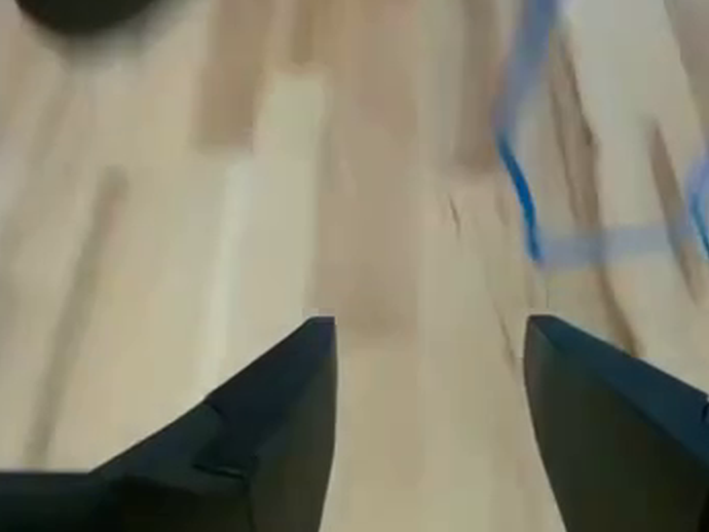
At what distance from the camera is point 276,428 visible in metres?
0.07

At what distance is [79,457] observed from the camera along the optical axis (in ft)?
0.93

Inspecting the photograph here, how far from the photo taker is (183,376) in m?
0.29

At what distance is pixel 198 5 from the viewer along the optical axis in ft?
1.36

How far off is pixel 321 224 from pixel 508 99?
4.53 inches

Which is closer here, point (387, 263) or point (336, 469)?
point (336, 469)

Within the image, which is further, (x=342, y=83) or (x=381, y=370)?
(x=342, y=83)

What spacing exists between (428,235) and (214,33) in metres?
0.20

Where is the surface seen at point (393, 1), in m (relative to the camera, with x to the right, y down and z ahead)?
(0.023, -0.156, 0.385)

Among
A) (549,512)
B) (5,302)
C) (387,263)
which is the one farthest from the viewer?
(5,302)

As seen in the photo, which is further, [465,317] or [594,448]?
[465,317]

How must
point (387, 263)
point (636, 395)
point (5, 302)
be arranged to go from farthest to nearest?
1. point (5, 302)
2. point (387, 263)
3. point (636, 395)

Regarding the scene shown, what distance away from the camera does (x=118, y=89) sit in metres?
0.39

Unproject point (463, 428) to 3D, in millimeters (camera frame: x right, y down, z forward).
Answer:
(42, 63, 260)

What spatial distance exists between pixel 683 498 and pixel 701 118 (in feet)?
0.96

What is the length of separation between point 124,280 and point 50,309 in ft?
0.13

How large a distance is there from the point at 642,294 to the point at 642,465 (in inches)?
8.72

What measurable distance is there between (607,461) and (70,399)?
27.3 cm

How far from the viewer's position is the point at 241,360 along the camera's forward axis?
29.1cm

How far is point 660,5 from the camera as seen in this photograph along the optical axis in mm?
346

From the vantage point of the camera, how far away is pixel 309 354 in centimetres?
9.0

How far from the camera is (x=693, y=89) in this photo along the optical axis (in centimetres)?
31.5

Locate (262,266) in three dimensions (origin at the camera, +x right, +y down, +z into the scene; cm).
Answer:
(-4.3, 0.0, 31.3)
